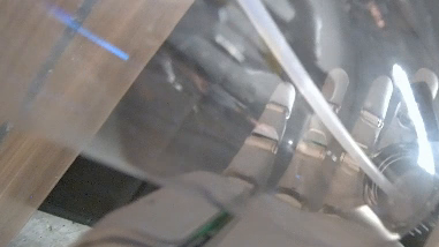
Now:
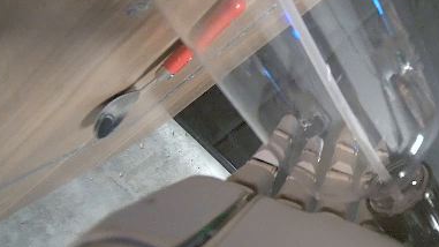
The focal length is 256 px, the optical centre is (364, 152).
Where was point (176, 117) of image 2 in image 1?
[44, 207]
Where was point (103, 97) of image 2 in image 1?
out of view
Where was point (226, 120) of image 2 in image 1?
[118, 188]
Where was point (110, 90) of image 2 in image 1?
out of view
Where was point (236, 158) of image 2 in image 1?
hidden
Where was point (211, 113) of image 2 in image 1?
[94, 186]
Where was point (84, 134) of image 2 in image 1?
out of view
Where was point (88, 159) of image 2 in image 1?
out of view
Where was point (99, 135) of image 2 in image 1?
out of view
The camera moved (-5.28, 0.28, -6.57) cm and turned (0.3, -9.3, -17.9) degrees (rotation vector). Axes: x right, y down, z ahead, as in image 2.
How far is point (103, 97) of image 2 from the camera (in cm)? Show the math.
Match in image 1: out of view, so can't triangulate
Estimated depth ~ 20.8 cm
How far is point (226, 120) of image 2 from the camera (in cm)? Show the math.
Match in image 1: (118, 188)
Lens distortion: small
With the camera's turn undone = (118, 188) rotated by (-0.3, 9.3, 17.9) degrees = (188, 123)
Parallax in x = 188 - 226 = -38 px
Pixels from centre = 188 - 364 = -176 px
Depth = (focal length * move right - pixels from centre * move ahead) / parallax = (256 * (-5.28) - (-176) * (-6.57)) / (-38) = (-1351.68 - 1156.32) / (-38) = -2508 / (-38) = 66.0 cm
